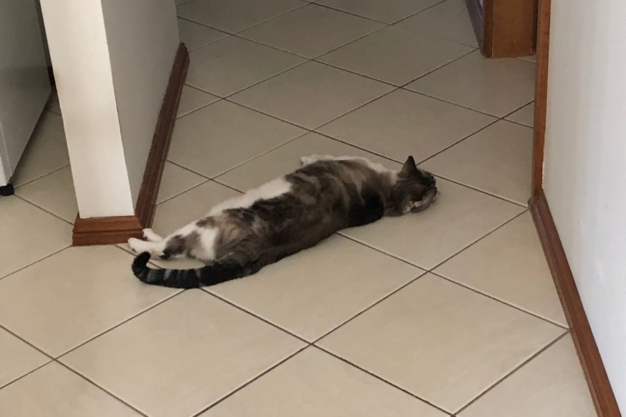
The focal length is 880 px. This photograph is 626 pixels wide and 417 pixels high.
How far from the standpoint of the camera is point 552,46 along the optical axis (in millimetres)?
2086

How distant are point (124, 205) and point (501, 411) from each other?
1.09 meters

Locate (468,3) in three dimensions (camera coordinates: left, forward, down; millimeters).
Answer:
(-613, 3463, -809)

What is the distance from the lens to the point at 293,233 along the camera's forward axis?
83.0 inches

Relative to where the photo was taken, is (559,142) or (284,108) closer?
(559,142)

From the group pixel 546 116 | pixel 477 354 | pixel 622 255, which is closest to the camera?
pixel 622 255

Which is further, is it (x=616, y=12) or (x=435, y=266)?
(x=435, y=266)

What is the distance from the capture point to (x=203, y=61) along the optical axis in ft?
10.6

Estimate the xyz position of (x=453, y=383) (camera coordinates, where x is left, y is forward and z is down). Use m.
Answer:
(-0.28, 1.76, 0.35)

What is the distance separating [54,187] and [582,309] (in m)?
1.50

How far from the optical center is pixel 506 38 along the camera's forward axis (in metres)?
3.04

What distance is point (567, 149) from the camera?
6.37 feet

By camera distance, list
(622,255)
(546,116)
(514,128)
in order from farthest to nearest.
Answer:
(514,128)
(546,116)
(622,255)

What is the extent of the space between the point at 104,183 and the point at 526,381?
113 centimetres

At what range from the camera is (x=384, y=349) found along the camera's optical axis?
1864 millimetres

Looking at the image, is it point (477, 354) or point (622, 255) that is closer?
point (622, 255)

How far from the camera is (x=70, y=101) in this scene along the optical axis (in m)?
2.10

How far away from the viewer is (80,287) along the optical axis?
2.12 m

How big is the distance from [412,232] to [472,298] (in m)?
0.30

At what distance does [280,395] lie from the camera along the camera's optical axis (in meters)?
1.76

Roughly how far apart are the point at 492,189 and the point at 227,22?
1570 millimetres

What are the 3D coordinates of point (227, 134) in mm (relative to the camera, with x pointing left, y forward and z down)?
(266, 2744, -230)

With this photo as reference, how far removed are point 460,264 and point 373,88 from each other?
1012 mm
